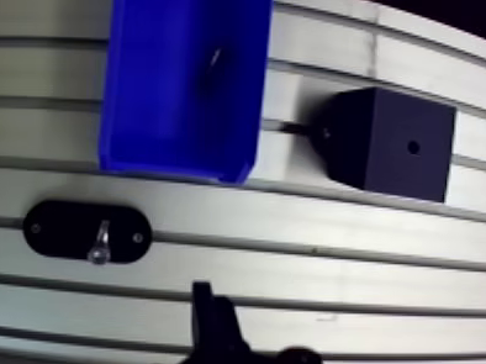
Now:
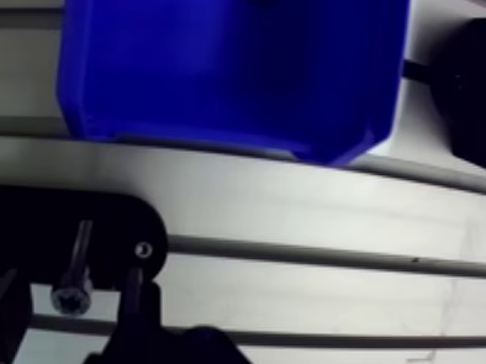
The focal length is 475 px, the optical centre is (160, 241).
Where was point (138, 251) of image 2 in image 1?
[135, 238]
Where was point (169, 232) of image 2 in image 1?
[153, 229]
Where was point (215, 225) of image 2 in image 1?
[179, 224]
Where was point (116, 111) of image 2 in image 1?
[123, 158]
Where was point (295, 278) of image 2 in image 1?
[230, 258]
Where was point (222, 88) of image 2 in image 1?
[181, 145]
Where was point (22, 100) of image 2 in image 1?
[70, 151]
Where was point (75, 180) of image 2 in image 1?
[99, 198]
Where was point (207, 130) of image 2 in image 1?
[170, 167]
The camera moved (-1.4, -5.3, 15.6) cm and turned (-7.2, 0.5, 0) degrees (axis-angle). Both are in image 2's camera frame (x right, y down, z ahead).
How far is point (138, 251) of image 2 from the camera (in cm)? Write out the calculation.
Same point in image 1: (135, 238)
Lens distortion: small
Without the rotation = (135, 238) rotated by (7.2, -0.5, 0) degrees = (131, 178)
Disparity in y = 178 − 251 = -73 px
Pixels from centre = 178 − 241 = -63 px
Depth = (focal length × move down − pixels from centre × move ahead) / disparity = (475 × (-5.3) − (-63) × 15.6) / (-73) = (-2517.5 − (-982.8)) / (-73) = -1534.7 / (-73) = 21.0 cm
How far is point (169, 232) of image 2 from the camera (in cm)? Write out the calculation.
Same point in image 1: (153, 229)
Lens distortion: small
Without the rotation = (153, 229) rotated by (7.2, -0.5, 0) degrees = (149, 169)
Disparity in y = 169 − 232 = -63 px
Pixels from centre = 169 − 241 = -72 px
Depth = (focal length × move down − pixels from centre × move ahead) / disparity = (475 × (-5.3) − (-72) × 15.6) / (-63) = (-2517.5 − (-1123.2)) / (-63) = -1394.3 / (-63) = 22.1 cm
